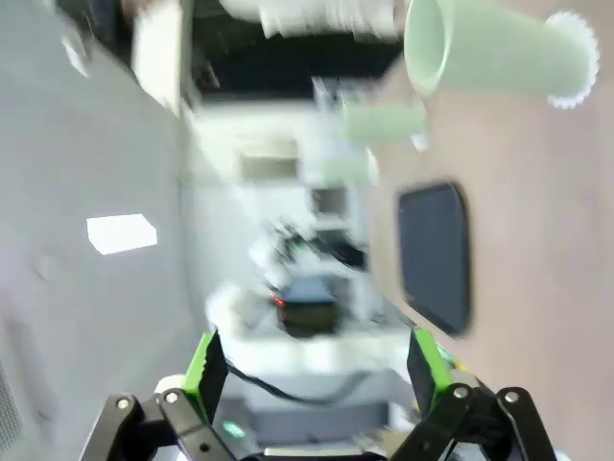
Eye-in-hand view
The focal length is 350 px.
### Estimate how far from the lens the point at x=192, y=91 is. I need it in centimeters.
Approximately 397.8 centimeters.

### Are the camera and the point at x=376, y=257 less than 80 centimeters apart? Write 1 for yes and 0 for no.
0

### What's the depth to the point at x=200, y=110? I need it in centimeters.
Approximately 434.5 centimeters.

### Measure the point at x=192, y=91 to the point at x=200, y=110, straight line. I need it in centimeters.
Approximately 39.1 centimeters.

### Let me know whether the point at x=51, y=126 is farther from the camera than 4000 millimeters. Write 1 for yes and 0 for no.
0

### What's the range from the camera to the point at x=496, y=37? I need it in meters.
Approximately 0.193 meters.

